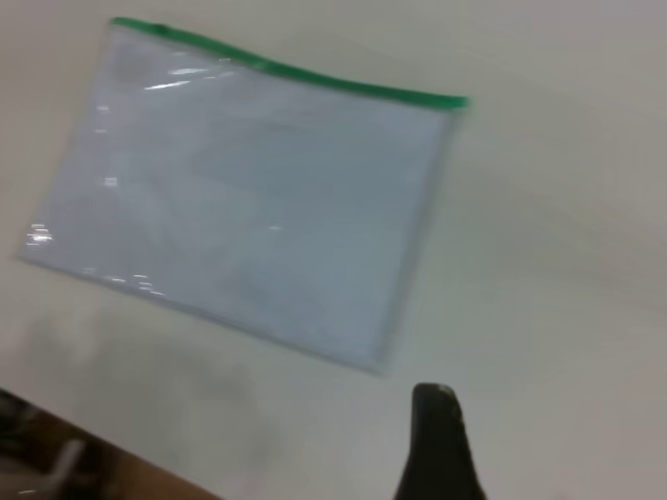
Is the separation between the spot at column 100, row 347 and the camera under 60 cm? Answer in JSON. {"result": true}
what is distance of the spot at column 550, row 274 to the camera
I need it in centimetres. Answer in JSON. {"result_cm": 42.9}
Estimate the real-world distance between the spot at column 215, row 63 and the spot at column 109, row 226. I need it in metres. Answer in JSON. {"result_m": 0.165}
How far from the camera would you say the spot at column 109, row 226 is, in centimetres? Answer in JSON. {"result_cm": 49.6}
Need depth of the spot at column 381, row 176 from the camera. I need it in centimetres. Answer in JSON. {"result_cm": 47.6}
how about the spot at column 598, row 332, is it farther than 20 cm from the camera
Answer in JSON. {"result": true}
